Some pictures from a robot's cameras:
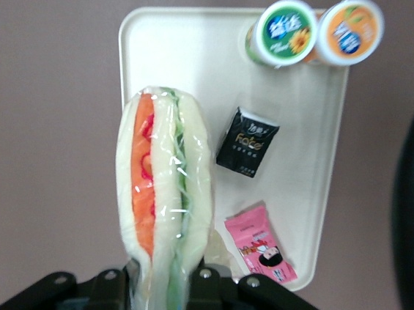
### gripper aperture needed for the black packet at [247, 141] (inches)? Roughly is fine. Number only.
2

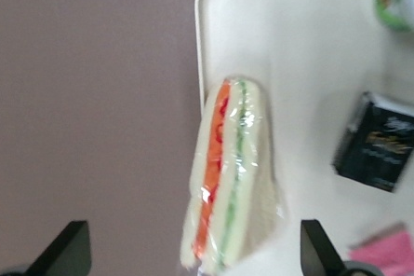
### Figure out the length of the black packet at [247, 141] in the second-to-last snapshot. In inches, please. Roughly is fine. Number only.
3

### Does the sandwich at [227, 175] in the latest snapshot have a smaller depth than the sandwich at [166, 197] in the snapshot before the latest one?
no

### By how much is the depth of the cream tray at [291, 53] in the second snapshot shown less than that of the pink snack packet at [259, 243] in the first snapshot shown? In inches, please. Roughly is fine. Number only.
2

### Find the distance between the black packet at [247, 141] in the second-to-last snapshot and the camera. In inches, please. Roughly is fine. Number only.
13

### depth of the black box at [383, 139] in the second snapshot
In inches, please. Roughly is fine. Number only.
11

